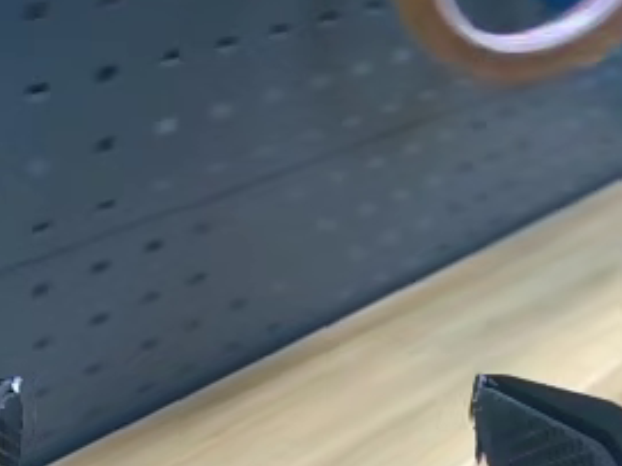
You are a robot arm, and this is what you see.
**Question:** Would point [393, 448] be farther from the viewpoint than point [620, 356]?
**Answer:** No

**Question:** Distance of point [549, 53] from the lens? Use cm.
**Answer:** 33.3 centimeters

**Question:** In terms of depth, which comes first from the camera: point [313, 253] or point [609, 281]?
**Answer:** Point [313, 253]

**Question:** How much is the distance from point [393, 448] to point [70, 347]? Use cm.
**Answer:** 14.5 centimeters

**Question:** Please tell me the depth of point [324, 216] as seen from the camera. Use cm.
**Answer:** 38.2 centimeters

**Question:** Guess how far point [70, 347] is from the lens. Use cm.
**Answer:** 31.3 centimeters

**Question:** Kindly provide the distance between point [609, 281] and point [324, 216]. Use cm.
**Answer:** 19.3 centimeters

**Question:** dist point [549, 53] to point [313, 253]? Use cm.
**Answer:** 12.1 centimeters

